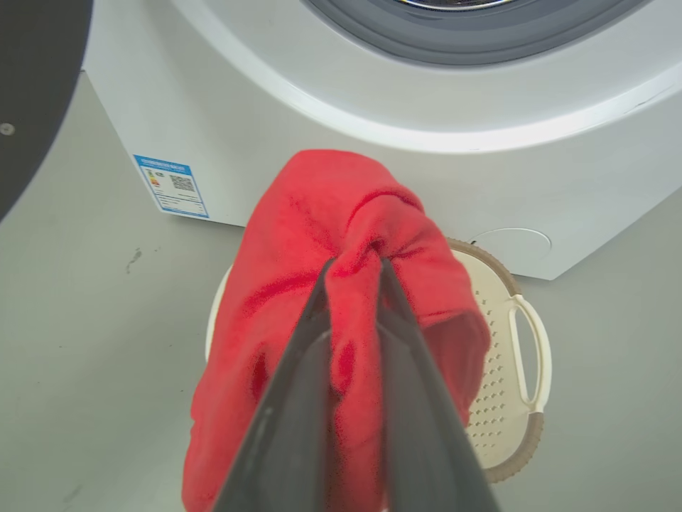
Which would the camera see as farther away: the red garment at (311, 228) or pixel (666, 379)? Pixel (666, 379)
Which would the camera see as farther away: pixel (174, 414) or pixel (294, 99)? Pixel (174, 414)
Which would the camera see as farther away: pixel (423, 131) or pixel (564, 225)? Pixel (564, 225)
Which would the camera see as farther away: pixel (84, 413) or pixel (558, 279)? Pixel (558, 279)
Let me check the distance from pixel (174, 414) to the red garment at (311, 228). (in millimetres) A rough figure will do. Approximately 406 millimetres
